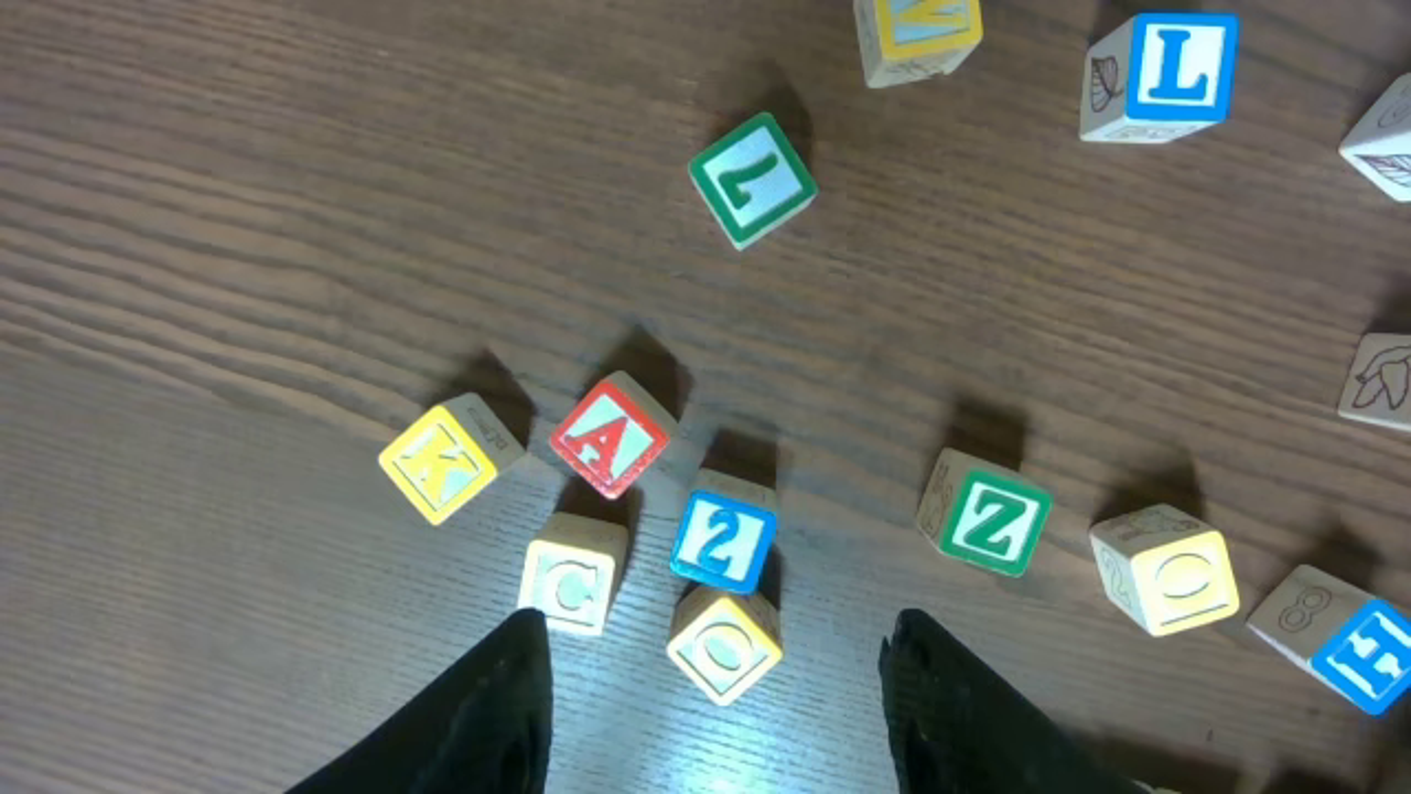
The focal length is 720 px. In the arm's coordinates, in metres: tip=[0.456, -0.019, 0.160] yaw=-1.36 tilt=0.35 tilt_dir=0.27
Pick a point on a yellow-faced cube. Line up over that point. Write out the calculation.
Yellow-faced cube: pixel (576, 554)
Going straight down, the gripper lands at: (717, 442)
Error right in the picture ≈ -0.046 m
Error up in the picture ≈ -0.034 m
Picture right, in the arm's axes = (cos(yaw), sin(yaw)) = (cos(-1.36), sin(-1.36)) = (0.209, -0.978)
Picture up, in the arm's axes = (-sin(yaw), cos(yaw)) = (0.978, 0.209)
Move = error right × picture right + error up × picture up = -0.046 × (0.209, -0.978) + (-0.034) × (0.978, 0.209) = (-0.043, 0.038) m
Goal = tip + move = (0.456, -0.019) + (-0.043, 0.038) = (0.413, 0.019) m
Length of the move = √((-0.043)² + 0.038²) = 0.057 m
Lined up before the move (within 0.02 m)? 0.057 ≥ 0.02, so no
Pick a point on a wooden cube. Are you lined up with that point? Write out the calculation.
Wooden cube: pixel (1158, 550)
Going straight down, the gripper lands at: (717, 442)
Error right in the picture ≈ 0.142 m
Error up in the picture ≈ -0.028 m
Picture right, in the arm's axes = (cos(yaw), sin(yaw)) = (cos(-1.36), sin(-1.36)) = (0.209, -0.978)
Picture up, in the arm's axes = (-sin(yaw), cos(yaw)) = (0.978, 0.209)
Move = error right × picture right + error up × picture up = 0.142 × (0.209, -0.978) + (-0.028) × (0.978, 0.209) = (0.002, -0.145) m
Goal = tip + move = (0.456, -0.019) + (0.002, -0.145) = (0.458, -0.164) m
Length of the move = √(0.002² + (-0.145)²) = 0.145 m
Lined up (within 0.02 m)? 0.145 ≥ 0.02, so no
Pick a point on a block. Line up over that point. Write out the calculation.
Block: pixel (1158, 73)
Going straight down, the gripper lands at: (717, 442)
Error right in the picture ≈ 0.128 m
Error up in the picture ≈ 0.117 m
Picture right, in the arm's axes = (cos(yaw), sin(yaw)) = (cos(-1.36), sin(-1.36)) = (0.209, -0.978)
Picture up, in the arm's axes = (-sin(yaw), cos(yaw)) = (0.978, 0.209)
Move = error right × picture right + error up × picture up = 0.128 × (0.209, -0.978) + 0.117 × (0.978, 0.209) = (0.141, -0.101) m
Goal = tip + move = (0.456, -0.019) + (0.141, -0.101) = (0.597, -0.120) m
Length of the move = √(0.141² + (-0.101)²) = 0.173 m
Lined up before the move (within 0.02 m)? 0.173 ≥ 0.02, so no
